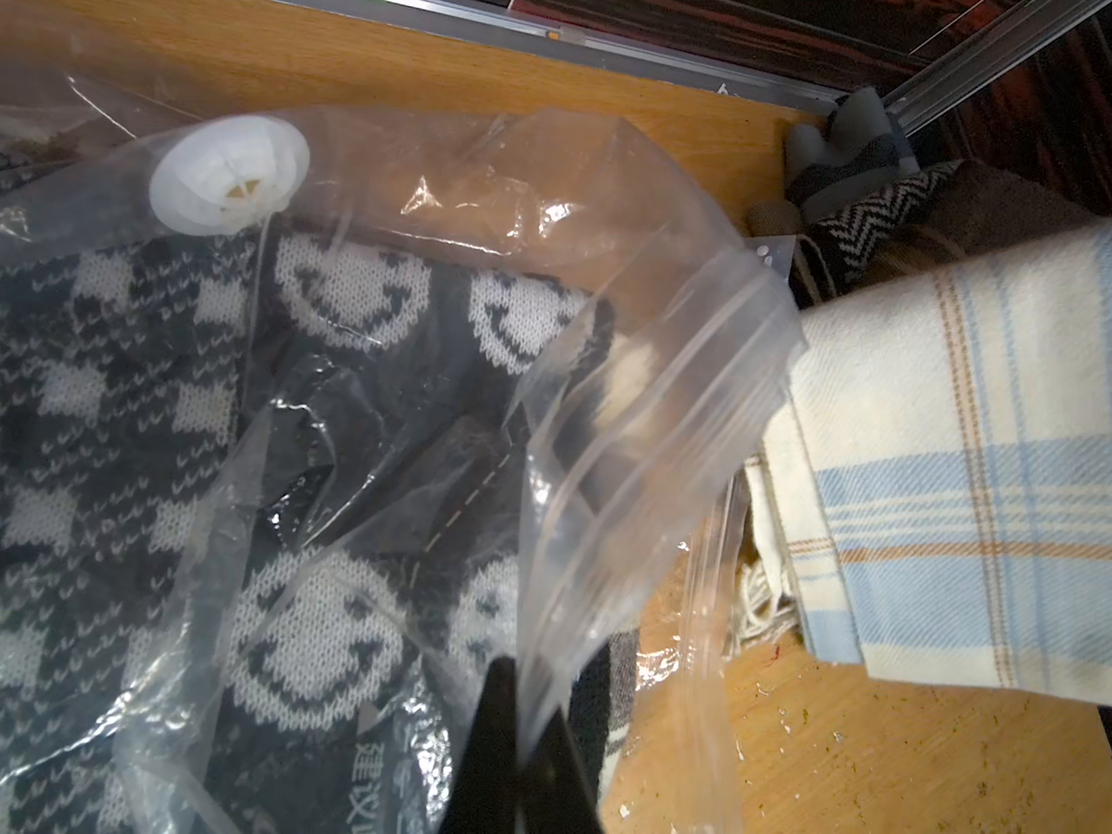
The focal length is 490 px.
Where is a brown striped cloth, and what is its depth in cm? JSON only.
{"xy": [971, 493], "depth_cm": 24.5}
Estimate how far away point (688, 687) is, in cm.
30.7
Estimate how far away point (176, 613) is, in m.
0.170
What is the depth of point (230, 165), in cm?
20.0
